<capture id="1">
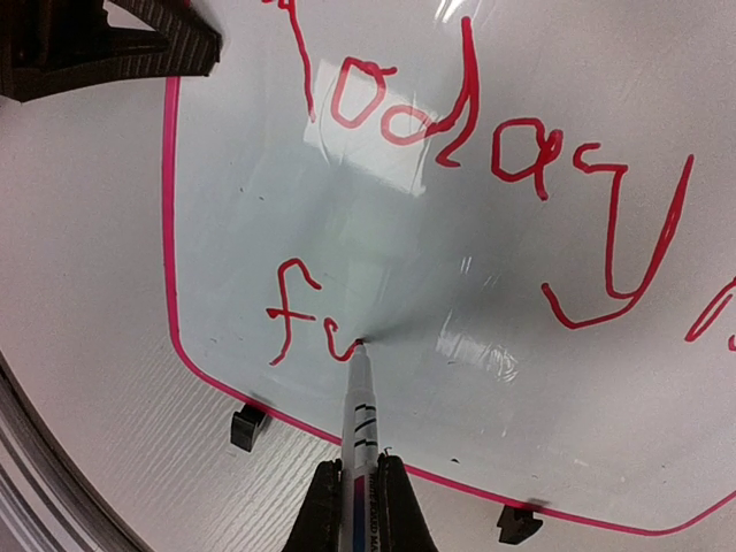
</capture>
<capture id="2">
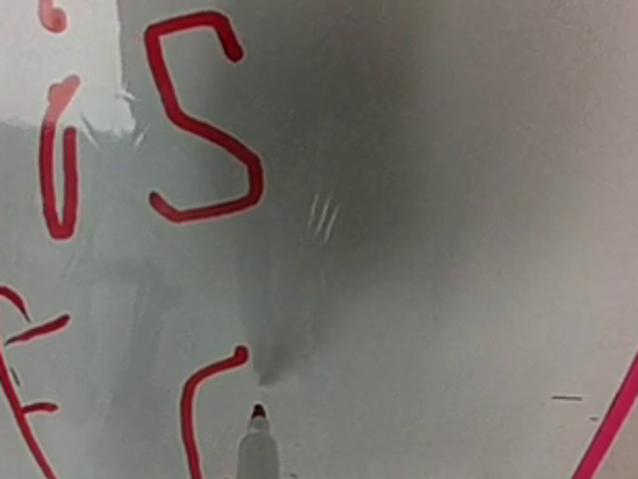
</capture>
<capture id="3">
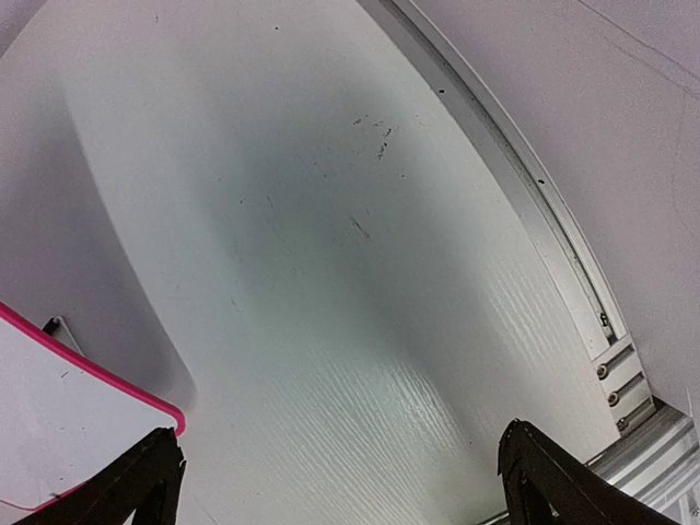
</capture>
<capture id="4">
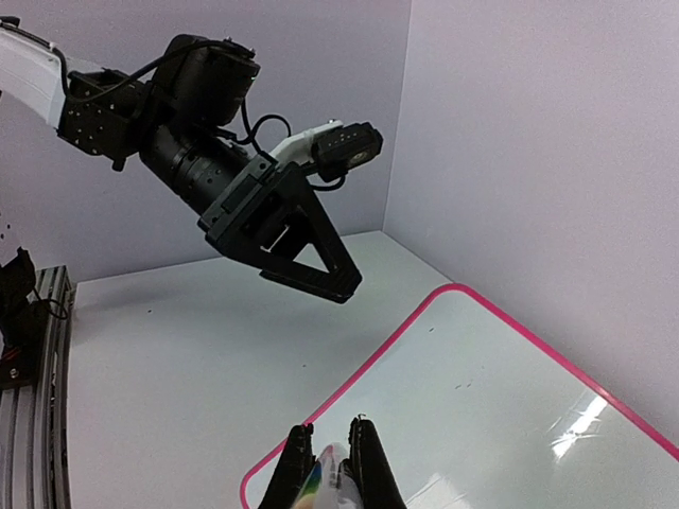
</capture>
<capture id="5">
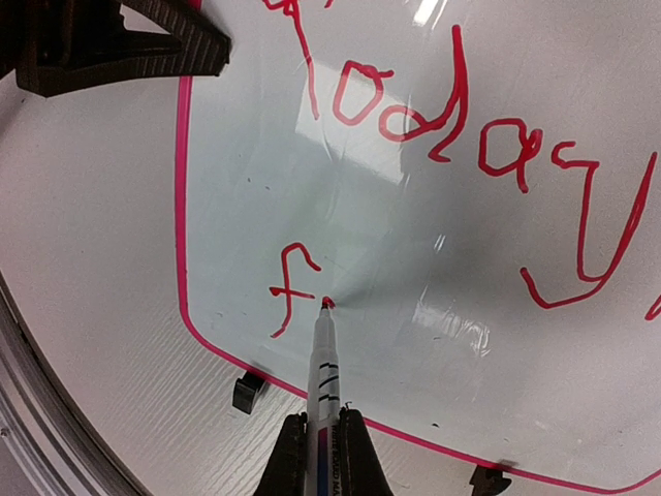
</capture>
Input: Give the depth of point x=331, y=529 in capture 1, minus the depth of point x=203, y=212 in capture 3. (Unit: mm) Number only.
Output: -190
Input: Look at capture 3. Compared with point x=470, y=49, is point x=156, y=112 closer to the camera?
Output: no
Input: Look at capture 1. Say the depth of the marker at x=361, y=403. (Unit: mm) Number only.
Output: 114
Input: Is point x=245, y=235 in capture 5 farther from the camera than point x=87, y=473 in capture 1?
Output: no
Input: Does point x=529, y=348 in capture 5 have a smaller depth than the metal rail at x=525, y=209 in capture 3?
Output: yes
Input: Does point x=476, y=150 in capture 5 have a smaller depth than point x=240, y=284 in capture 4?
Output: yes
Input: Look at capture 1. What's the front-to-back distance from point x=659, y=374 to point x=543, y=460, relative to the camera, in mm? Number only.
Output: 41
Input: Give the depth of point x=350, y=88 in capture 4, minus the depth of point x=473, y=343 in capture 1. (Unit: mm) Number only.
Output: 597
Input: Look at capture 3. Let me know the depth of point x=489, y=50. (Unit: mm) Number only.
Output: 203
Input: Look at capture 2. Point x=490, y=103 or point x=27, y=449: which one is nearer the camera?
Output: point x=490, y=103
